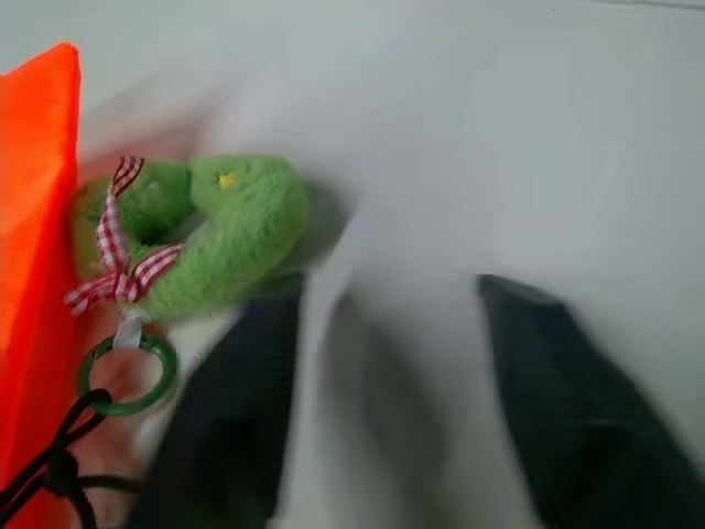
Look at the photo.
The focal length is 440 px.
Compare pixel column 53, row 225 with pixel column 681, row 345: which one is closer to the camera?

pixel column 681, row 345

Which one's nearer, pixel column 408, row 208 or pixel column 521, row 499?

pixel column 521, row 499

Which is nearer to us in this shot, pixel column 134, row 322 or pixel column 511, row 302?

pixel column 511, row 302

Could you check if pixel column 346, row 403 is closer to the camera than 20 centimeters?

yes

